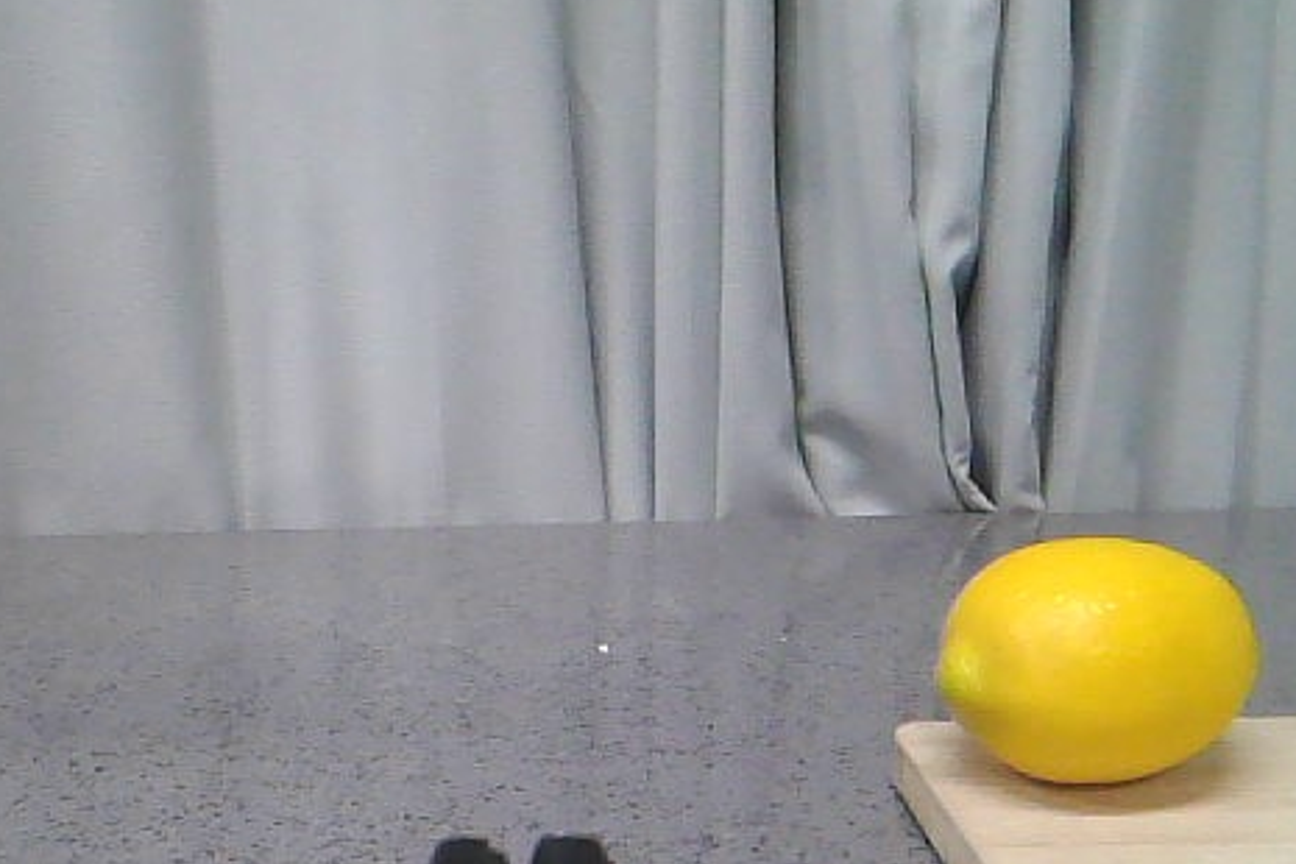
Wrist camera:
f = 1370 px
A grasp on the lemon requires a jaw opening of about 79 millimeters.
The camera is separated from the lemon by 343 millimeters.
